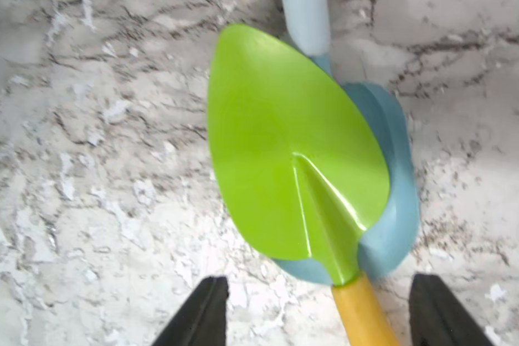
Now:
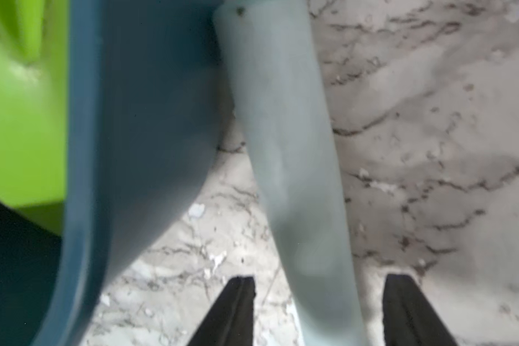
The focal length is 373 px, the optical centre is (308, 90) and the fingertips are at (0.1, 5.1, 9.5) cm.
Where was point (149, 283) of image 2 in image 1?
[173, 34]
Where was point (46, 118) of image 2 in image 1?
out of view
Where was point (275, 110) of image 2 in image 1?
out of view
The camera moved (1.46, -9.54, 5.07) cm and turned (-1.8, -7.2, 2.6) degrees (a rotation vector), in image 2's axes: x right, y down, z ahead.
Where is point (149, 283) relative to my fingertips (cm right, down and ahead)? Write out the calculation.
In image 1: (173, 34)
Lens distortion: small
Without the rotation = (173, 34) rotated by (1.8, 7.2, -2.6) degrees = (221, 29)
Shift in y = 29 − 283 = -254 px
Pixels from centre = 29 − 90 = -61 px
Depth = (focal length × move down − pixels from centre × move ahead) ÷ shift = (373 × (-9.54) − (-61) × 5.07) ÷ (-254) = (-3558.42 − (-309.27)) ÷ (-254) = -3249.15 ÷ (-254) = 12.8 cm
Right of the camera ≈ -5.5 cm
Down from the camera ≈ 6.2 cm
Offset = (right, down, depth) − fingertips = (-5.5, 6.2, 12.8) − (0.1, 5.1, 9.5) = (-5.6, 1.1, 3.3) cm
Is that point where the fingertips would close? no
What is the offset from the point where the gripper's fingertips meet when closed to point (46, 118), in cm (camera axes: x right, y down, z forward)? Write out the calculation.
In image 1: out of view, so can't triangulate
Depth by eye ≈ 9.1 cm
Right of the camera = (x − centre x) × depth ÷ focal length = (46 − 308) × 9.1 ÷ 373 = -6.4 cm
Down from the camera = (y − centre y) × depth ÷ focal length = (118 − 90) × 9.1 ÷ 373 = 0.7 cm
Offset = (right, down, depth) − fingertips = (-6.4, 0.7, 9.1) − (0.1, 5.1, 9.5) = (-6.5, -4.4, -0.4) cm
Is that point where the fingertips would close? no
